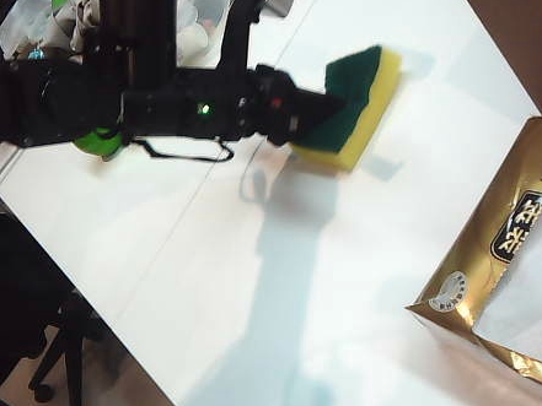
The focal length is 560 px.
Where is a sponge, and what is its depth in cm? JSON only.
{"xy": [364, 77], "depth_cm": 48.0}
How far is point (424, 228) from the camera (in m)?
0.40
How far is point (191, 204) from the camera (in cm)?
63.5
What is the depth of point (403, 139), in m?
0.45
